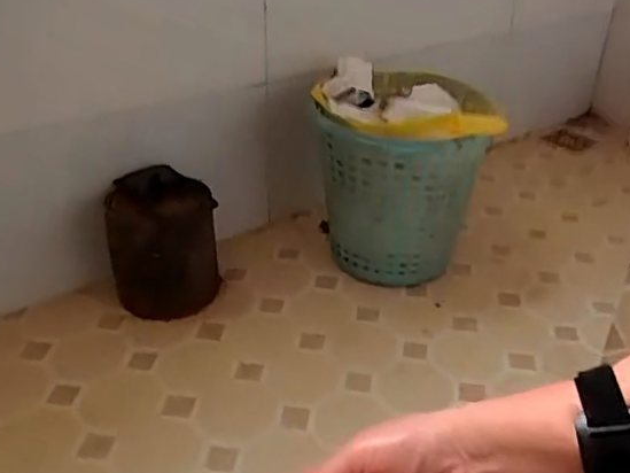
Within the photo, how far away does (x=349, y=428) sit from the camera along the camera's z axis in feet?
2.505

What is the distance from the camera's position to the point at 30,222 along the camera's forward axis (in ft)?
3.166

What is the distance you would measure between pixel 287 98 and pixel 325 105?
4.20 inches

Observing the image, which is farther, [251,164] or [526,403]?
[251,164]

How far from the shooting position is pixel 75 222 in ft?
3.289

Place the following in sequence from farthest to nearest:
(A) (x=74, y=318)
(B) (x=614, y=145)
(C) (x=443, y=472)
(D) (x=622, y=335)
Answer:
1. (B) (x=614, y=145)
2. (A) (x=74, y=318)
3. (D) (x=622, y=335)
4. (C) (x=443, y=472)

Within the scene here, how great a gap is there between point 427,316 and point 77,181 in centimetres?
53.5

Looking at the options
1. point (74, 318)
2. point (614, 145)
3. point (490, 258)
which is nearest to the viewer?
point (74, 318)

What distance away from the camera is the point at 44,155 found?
3.140 feet

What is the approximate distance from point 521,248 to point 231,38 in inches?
22.19

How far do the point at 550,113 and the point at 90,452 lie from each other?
122.1 centimetres

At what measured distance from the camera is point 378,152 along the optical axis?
2.785 feet

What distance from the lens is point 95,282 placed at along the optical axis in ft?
3.379

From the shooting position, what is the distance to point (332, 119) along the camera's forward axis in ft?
2.879

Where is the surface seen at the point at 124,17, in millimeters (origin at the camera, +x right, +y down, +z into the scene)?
(-254, -292, 917)

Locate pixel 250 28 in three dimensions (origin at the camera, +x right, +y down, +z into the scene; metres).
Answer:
(-0.088, -0.289, 0.940)

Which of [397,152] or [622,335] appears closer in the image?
[622,335]

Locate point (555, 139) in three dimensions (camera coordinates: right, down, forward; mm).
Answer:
(514, -207, 1410)

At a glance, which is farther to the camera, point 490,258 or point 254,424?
point 490,258

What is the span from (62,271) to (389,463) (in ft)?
2.481

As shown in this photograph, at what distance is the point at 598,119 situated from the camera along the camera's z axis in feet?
5.134

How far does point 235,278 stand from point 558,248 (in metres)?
0.526

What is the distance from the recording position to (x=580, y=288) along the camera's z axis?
99.6 cm
